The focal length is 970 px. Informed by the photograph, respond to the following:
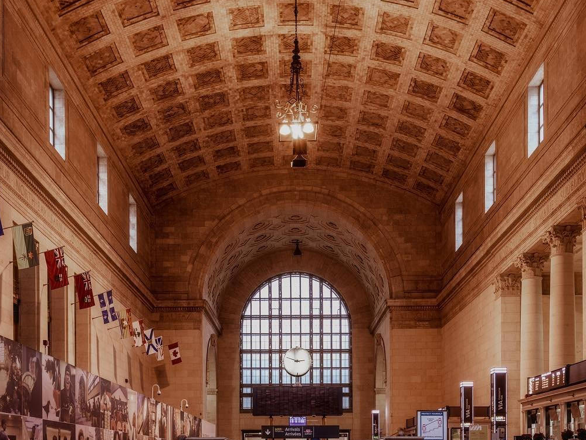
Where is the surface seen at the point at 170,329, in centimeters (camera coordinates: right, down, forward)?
(-538, 484, 4287)

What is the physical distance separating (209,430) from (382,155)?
49.3ft

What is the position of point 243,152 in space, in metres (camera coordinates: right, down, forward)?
(-2.08, -2.81, 40.43)

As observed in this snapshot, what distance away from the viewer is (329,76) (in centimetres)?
3336

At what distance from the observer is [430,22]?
28.3 m

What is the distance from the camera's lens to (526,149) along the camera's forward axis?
28.1m

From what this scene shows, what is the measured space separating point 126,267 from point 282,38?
10.9 meters

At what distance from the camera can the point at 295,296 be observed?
56814 mm

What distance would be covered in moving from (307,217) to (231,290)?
12135 millimetres

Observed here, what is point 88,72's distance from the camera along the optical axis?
2923 centimetres

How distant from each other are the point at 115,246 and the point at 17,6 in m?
12.6

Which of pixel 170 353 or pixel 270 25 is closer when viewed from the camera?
pixel 270 25

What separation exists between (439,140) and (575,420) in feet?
52.0

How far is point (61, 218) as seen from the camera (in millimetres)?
27098

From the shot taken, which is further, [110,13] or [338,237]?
[338,237]

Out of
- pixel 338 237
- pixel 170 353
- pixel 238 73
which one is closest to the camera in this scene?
pixel 238 73

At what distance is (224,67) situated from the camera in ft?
106

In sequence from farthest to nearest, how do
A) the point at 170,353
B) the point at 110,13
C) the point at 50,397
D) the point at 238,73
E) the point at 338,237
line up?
the point at 338,237 → the point at 170,353 → the point at 238,73 → the point at 110,13 → the point at 50,397

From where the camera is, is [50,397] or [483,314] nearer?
[50,397]

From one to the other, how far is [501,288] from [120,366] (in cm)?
1362

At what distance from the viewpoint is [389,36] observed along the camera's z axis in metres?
29.8

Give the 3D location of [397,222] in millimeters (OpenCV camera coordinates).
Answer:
(4685, 130, 43128)

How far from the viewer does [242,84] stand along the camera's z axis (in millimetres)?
33679
